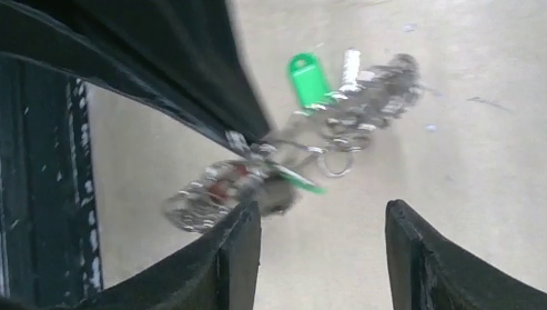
Prompt: Find the distance between the spot at (365, 302) and the camera. Use millimeters.
Response: 309 millimeters.

Prompt: please estimate depth for the spot at (124, 120)
Use millimeters.
Response: Its depth is about 339 millimeters.

Prompt: Does the camera see the spot at (538, 83) from a shorter distance than the spot at (223, 112)? True or false?
Response: False.

Prompt: how about the spot at (30, 262), is it farther than 440 millimeters from the camera
True or false?
Response: False.

